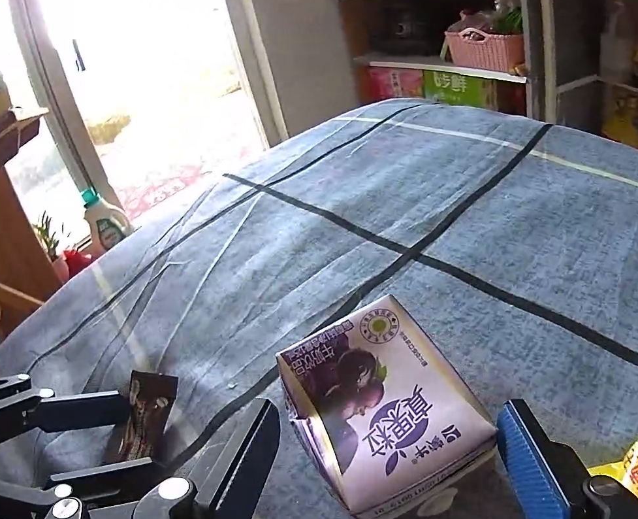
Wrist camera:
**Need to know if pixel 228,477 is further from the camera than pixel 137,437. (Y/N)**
N

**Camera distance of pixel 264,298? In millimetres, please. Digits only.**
230

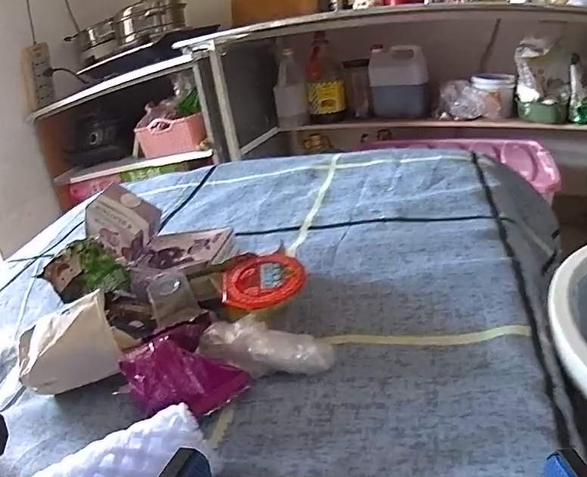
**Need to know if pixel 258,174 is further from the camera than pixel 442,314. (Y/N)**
Y

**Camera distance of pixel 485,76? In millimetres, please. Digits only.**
1236

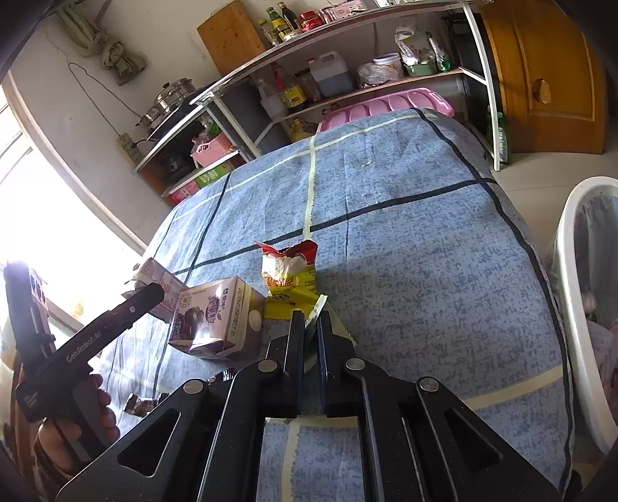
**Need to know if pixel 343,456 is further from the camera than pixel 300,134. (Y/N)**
N

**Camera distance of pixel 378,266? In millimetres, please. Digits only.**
153

